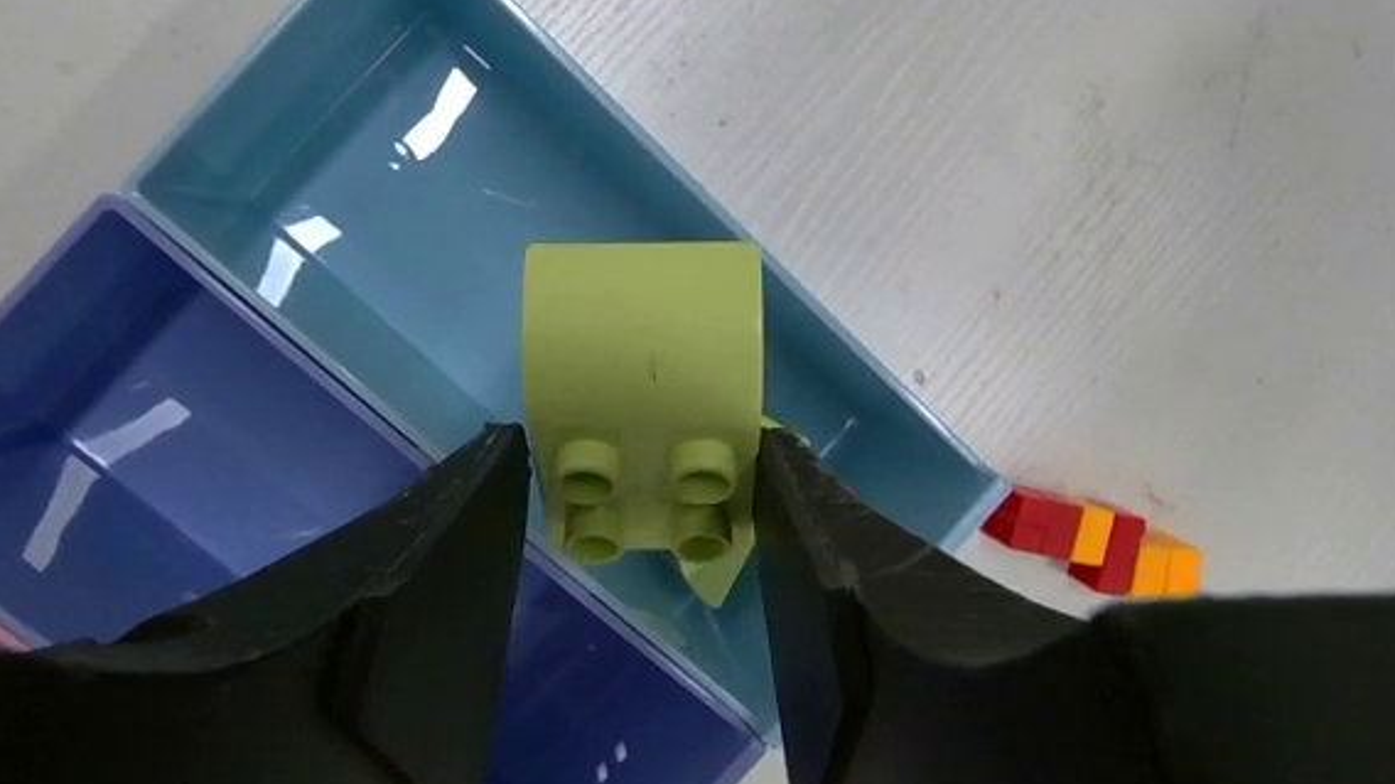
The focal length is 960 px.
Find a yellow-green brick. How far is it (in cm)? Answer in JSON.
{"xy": [644, 384], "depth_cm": 12.7}
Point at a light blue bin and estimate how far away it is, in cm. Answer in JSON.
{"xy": [372, 158], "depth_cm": 24.0}
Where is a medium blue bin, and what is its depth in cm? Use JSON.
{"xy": [151, 441], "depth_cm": 23.9}
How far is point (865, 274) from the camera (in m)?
0.267
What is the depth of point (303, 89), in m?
0.205
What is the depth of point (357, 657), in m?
0.078
